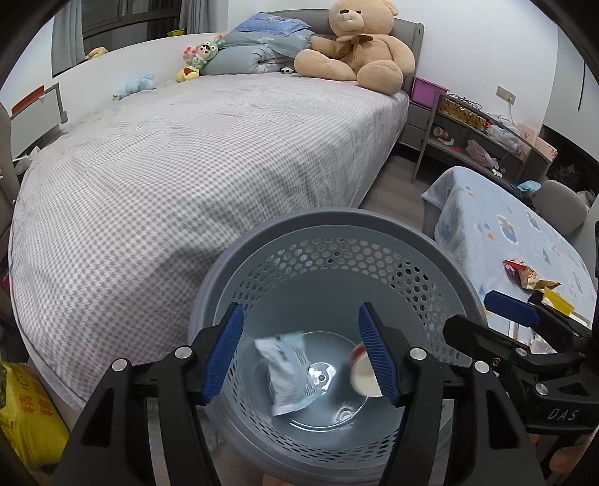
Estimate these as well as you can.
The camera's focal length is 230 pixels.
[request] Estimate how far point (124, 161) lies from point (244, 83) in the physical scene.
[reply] Between point (244, 83) and point (124, 161), the distance is 679 millimeters.
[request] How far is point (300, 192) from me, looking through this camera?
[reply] The depth of point (300, 192) is 317 millimeters.
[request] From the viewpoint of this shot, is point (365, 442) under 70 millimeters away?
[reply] no
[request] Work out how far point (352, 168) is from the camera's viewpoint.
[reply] Measured from the camera, point (352, 168) is 492 millimeters away.
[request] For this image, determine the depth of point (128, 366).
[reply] In camera coordinates, point (128, 366) has a depth of 60 millimeters.
